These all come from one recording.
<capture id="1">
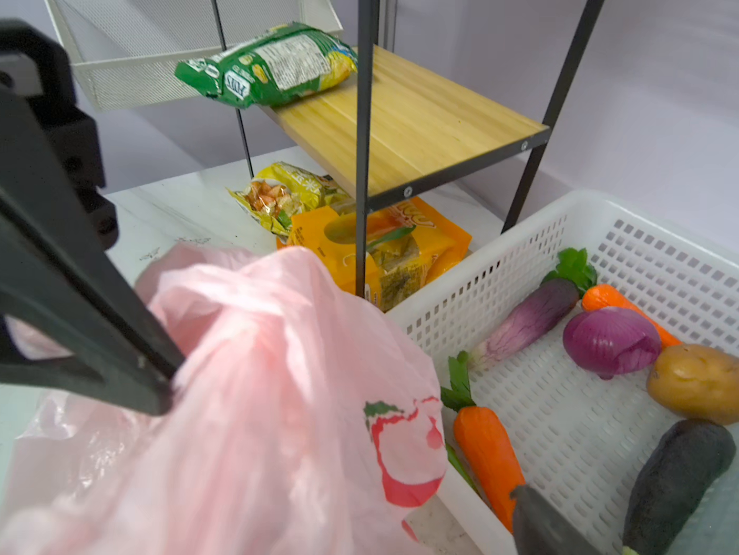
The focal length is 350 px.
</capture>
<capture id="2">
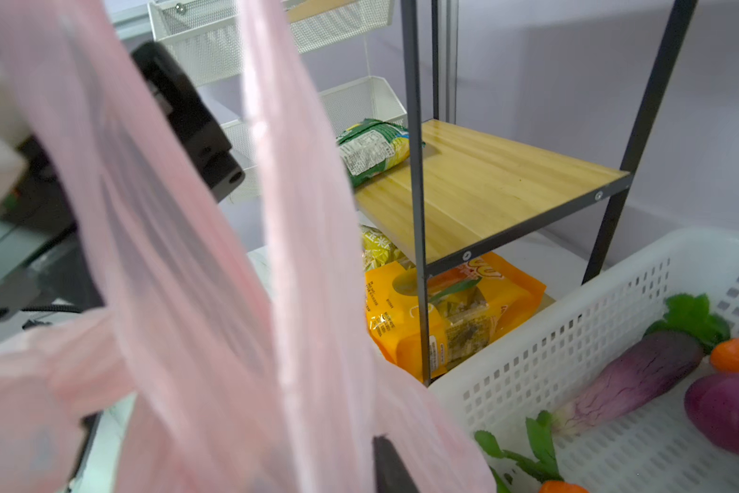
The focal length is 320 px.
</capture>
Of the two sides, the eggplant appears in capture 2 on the right.
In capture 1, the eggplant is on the right.
